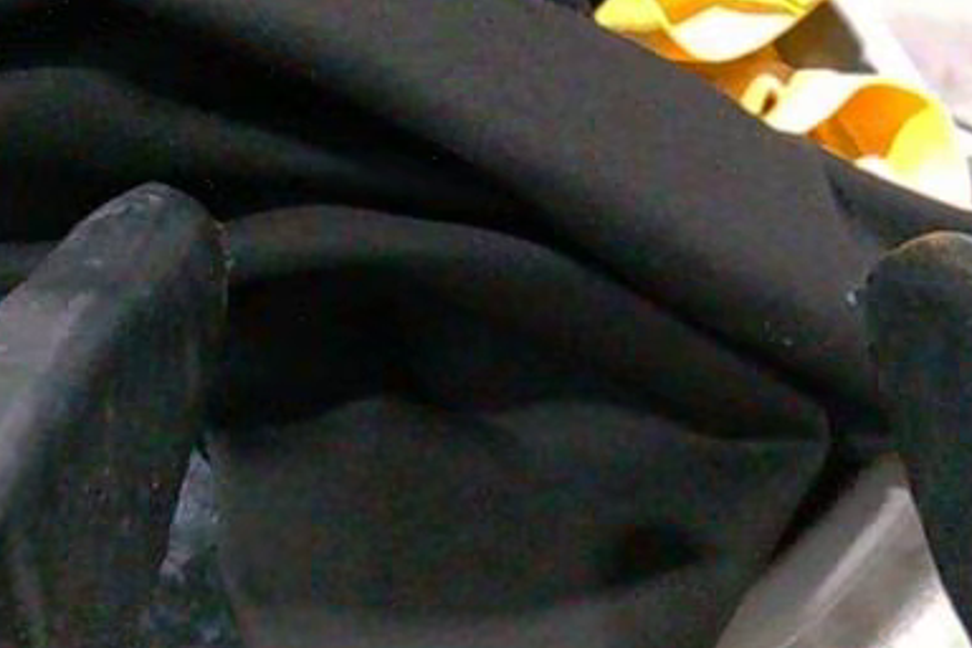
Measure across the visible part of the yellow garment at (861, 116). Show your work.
Actual size ≈ 7.2 cm
Endpoints: (724, 63), (962, 156)
Apparent size = √((962 − 724)² + (156 − 63)²) = 256 px
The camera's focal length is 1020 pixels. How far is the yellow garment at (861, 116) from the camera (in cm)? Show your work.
Depth = focal length × actual size / apparent size = 1020 × 7.2 / 256 = 28.7 cm
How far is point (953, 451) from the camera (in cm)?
8.8
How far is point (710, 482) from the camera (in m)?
0.18
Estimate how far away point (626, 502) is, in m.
0.19
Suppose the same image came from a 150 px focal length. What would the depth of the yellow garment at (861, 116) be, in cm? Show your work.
Depth = focal length × actual size / apparent size = 150 × 7.2 / 256 = 4.2 cm
